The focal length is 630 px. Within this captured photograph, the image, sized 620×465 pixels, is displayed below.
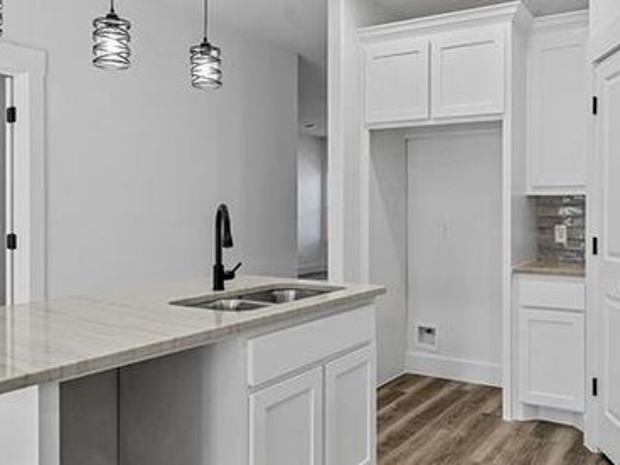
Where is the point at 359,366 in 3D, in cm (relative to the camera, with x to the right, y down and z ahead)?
(22, 55, 264)

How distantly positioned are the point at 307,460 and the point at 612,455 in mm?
1642

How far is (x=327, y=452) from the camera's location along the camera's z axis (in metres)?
2.44

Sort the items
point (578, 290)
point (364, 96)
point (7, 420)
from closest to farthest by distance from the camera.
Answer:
point (7, 420) → point (578, 290) → point (364, 96)

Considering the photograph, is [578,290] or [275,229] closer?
[578,290]

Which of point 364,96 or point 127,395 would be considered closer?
point 127,395

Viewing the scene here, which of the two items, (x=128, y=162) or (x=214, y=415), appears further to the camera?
(x=128, y=162)

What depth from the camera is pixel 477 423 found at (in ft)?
12.0

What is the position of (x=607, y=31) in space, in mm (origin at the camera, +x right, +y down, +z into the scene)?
(1445, -977, 2902)

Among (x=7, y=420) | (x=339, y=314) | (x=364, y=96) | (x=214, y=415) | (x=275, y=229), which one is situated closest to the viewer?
(x=7, y=420)

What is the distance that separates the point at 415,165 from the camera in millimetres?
4661

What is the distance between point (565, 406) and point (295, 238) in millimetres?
3051

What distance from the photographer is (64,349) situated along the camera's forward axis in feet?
5.46

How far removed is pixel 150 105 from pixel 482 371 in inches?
117

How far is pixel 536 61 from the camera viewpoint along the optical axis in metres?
3.76

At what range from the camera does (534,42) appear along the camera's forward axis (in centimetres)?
376

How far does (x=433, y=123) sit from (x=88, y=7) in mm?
2291

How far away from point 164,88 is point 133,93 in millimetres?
268

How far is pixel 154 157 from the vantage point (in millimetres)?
4493

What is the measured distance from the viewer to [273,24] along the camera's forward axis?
5.02 meters

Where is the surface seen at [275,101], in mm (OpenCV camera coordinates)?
(-287, -1177, 5642)

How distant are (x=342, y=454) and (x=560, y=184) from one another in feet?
6.90

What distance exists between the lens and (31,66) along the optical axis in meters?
3.74
